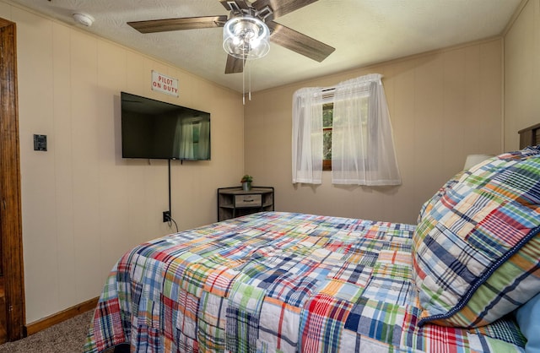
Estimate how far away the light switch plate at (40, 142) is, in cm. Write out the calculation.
Endpoints: (40, 134), (40, 151)
Physical span ≈ 13.2 cm
Span in pixels = 151 - 134 = 17 px
Focal length ≈ 240 px
Depth = focal length * physical span / span in pixels = 240 * 13.2 / 17 = 186.4 cm
